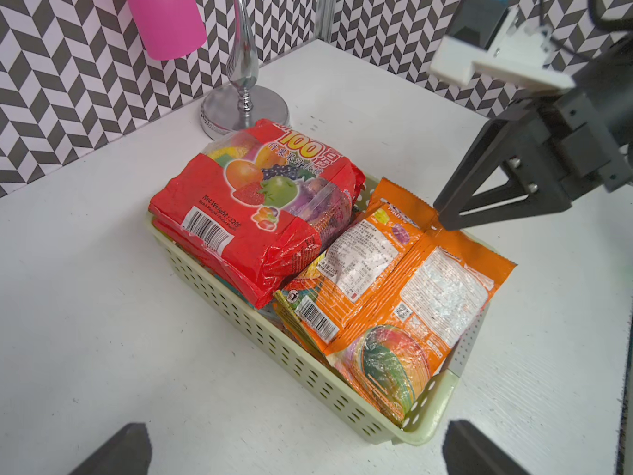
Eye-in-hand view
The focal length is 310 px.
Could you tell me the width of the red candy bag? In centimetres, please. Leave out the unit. 16.4
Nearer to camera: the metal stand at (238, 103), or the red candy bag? red candy bag
